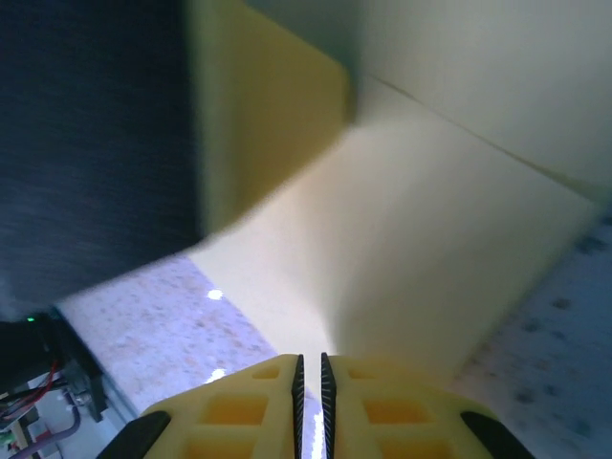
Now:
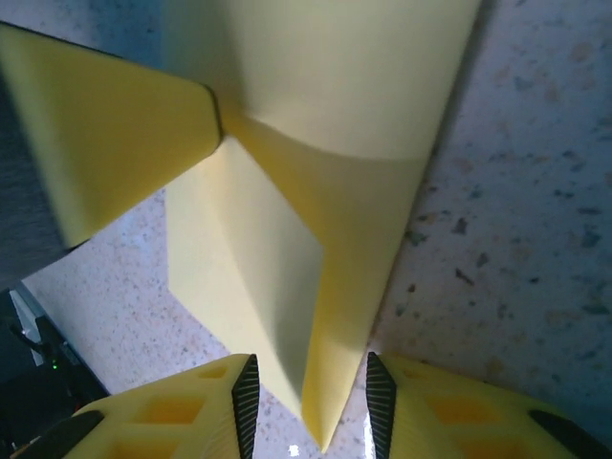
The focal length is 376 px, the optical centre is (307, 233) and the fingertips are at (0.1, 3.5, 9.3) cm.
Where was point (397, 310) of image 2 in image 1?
[529, 324]
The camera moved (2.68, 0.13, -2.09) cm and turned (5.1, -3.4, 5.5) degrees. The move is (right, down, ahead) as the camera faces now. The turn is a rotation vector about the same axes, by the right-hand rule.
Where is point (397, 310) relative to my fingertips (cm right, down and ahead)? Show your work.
Same point in image 1: (529, 324)
Lens distortion: small
With the camera's turn undone = (529, 324) rotated by (-5.1, 3.4, -5.5) degrees = (576, 340)
Disparity in x = 576 - 397 = 179 px
Pixels from centre = 576 - 307 = 269 px
Depth = (focal length * move right - pixels from centre * move ahead) / disparity = (376 * 2.68 - 269 * (-2.09)) / 179 = (1007.68 - (-562.21)) / 179 = 1569.89 / 179 = 8.8 cm
Right of the camera = (x - centre x) * depth / focal length = (397 - 307) * 8.8 / 376 = 2.1 cm
Down from the camera = (y - centre y) * depth / focal length = (310 - 233) * 8.8 / 376 = 1.8 cm
Offset = (right, down, depth) - fingertips = (2.1, 1.8, 8.8) - (0.1, 3.5, 9.3) = (2.0, -1.7, -0.5) cm
If I closed now, would that point be between the fingertips? maybe
